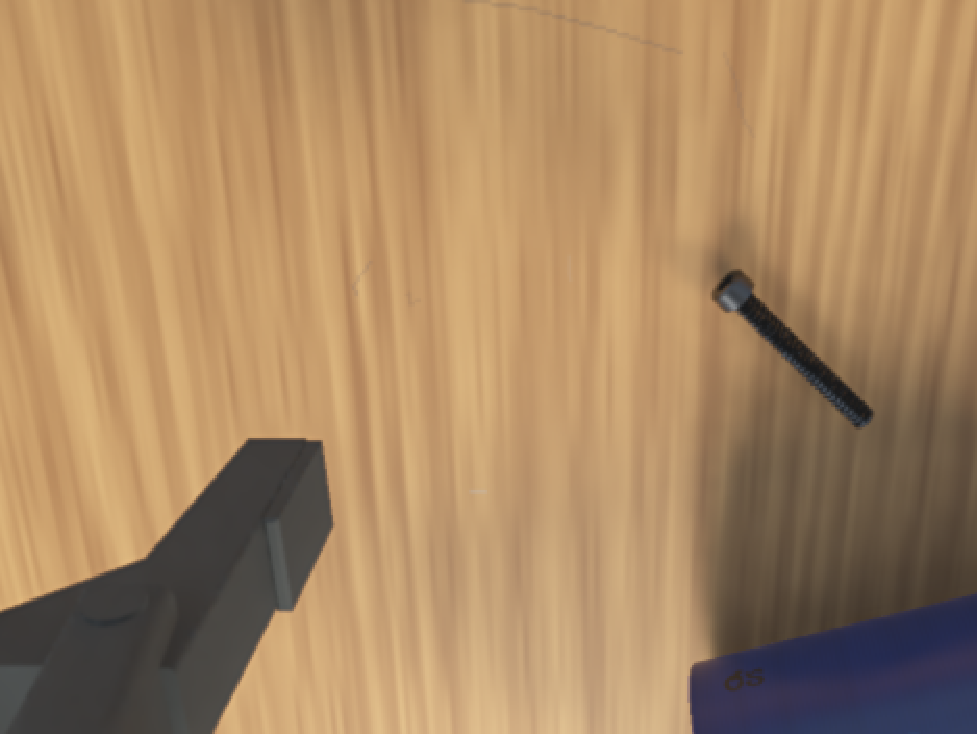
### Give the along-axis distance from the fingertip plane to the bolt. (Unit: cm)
2.3cm

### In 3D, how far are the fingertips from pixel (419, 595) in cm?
5.3cm

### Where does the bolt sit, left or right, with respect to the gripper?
right

